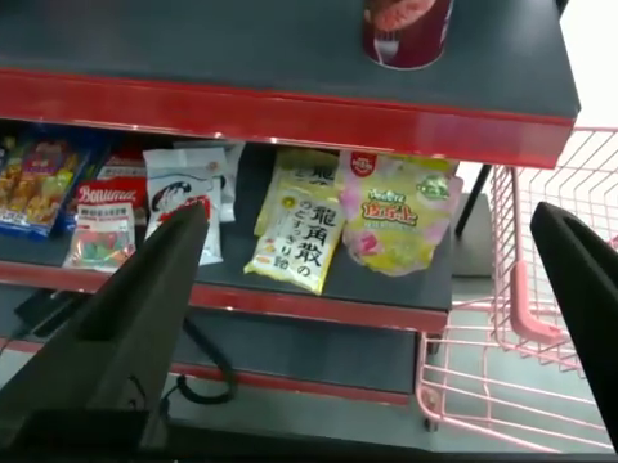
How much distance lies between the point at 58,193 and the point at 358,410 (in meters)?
0.827

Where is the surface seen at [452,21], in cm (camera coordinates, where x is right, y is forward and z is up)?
(11.6, 33.1, 17.0)

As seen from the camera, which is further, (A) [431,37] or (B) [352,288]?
(B) [352,288]

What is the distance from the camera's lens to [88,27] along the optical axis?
1.204 feet

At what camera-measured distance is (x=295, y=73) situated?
12.43 inches

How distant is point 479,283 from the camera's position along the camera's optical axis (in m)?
1.159

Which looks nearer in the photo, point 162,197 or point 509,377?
point 162,197

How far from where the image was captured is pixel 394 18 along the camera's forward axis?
276mm

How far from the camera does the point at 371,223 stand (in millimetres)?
622

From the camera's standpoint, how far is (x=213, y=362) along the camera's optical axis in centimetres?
105.6

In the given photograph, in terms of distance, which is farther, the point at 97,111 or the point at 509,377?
the point at 509,377

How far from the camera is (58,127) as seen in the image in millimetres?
845

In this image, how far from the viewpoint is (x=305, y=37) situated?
1.108 feet

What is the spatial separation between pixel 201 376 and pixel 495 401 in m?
0.723

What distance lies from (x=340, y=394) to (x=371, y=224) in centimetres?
58.3

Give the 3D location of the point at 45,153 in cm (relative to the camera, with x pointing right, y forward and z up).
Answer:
(-49.4, 81.7, 14.7)

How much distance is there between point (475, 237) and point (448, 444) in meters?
0.567

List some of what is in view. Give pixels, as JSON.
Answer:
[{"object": "pink cart", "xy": [525, 304]}]
